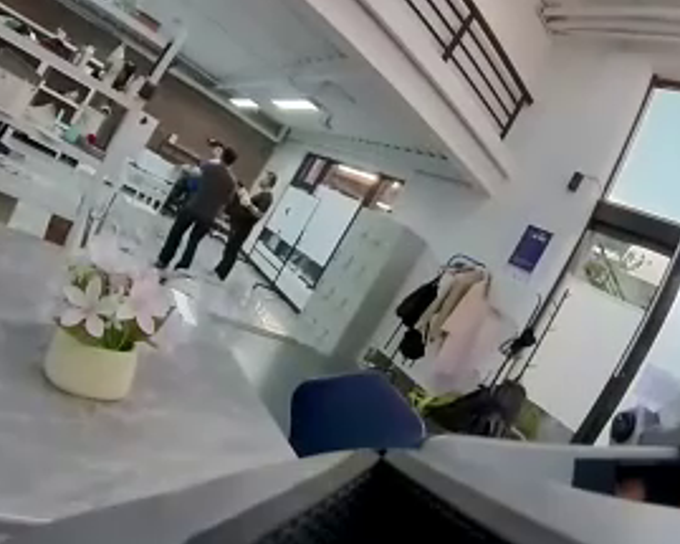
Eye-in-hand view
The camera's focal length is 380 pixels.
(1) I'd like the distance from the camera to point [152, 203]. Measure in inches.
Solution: around 182.4 in
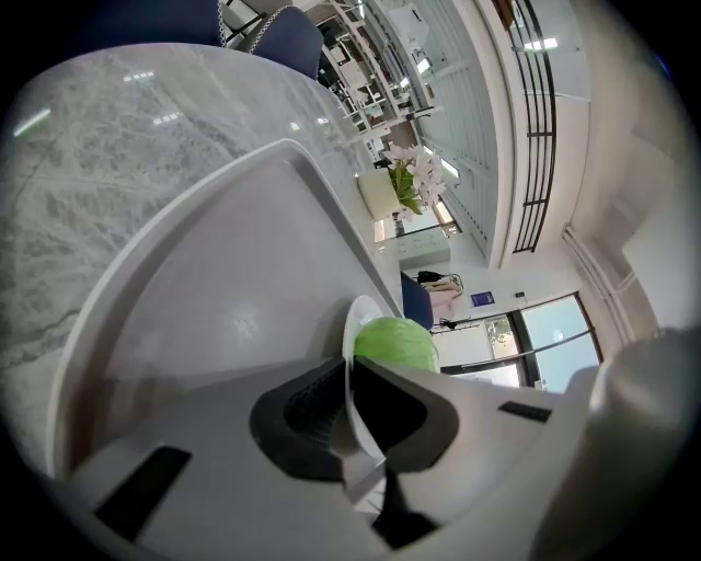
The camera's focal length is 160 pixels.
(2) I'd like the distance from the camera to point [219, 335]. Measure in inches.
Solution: around 2.5 in
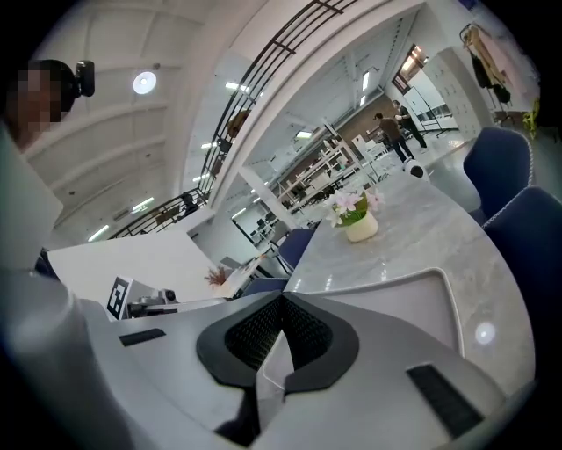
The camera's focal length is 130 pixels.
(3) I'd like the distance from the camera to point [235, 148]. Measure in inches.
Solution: around 103.9 in
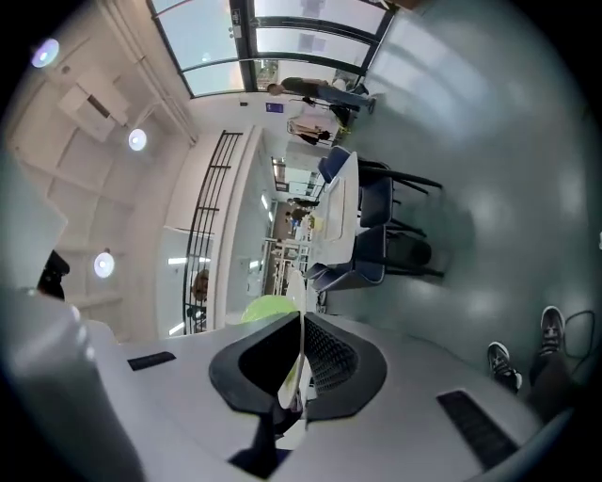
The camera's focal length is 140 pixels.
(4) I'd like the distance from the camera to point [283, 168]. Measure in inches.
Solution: around 212.0 in
